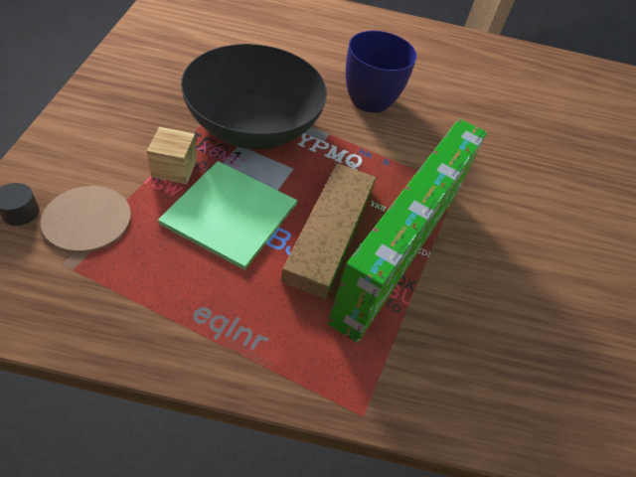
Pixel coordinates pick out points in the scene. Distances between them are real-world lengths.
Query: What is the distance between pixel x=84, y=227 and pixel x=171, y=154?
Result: 11.6 cm
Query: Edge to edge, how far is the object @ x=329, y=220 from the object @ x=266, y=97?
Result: 5.3 cm
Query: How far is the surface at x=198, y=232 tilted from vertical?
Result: 90 degrees
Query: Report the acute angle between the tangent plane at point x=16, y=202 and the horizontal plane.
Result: 1 degree
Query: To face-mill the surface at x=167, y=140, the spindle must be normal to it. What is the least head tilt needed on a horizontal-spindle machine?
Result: 90 degrees
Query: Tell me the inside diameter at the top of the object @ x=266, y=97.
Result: 17.2 cm
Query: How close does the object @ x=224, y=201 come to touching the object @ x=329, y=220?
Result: 2.4 cm
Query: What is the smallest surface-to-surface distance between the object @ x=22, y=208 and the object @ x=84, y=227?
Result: 0.6 cm
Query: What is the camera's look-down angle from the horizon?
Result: 52 degrees
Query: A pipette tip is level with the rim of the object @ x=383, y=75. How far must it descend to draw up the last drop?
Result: 7.2 cm
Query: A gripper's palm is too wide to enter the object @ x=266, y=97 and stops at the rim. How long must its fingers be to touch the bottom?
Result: 5.4 cm
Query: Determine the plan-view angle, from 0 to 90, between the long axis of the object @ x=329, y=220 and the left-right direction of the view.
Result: 70 degrees
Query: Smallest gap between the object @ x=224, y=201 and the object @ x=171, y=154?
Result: 1.1 cm
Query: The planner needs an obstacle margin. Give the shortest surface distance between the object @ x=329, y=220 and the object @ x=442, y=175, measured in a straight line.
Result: 1.6 cm
